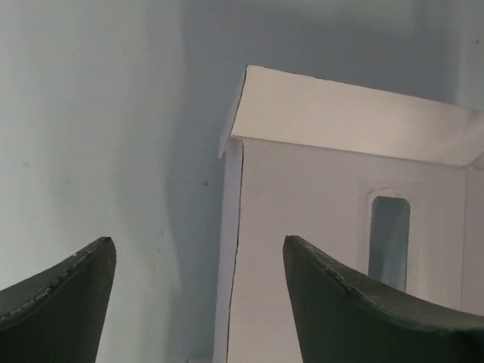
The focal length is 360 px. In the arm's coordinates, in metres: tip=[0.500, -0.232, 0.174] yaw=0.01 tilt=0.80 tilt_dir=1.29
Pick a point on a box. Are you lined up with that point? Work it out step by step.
Box: at (388, 175)
Spot straight below the gripper: (145, 197)
Error right in the picture ≈ 0.216 m
Error up in the picture ≈ 0.016 m
Picture right, in the arm's axes = (cos(yaw), sin(yaw)) = (cos(0.01), sin(0.01)) = (1.000, 0.010)
Picture up, in the arm's axes = (-sin(yaw), cos(yaw)) = (-0.010, 1.000)
Move = error right * picture right + error up * picture up = 0.216 * (1.000, 0.010) + 0.016 * (-0.010, 1.000) = (0.216, 0.018) m
Target = tip + move = (0.500, -0.232) + (0.216, 0.018) = (0.716, -0.214) m
Length of the move = sqrt(0.216^2 + 0.018^2) = 0.217 m
Lined up (within 0.02 m)? 0.217 >= 0.02, so no
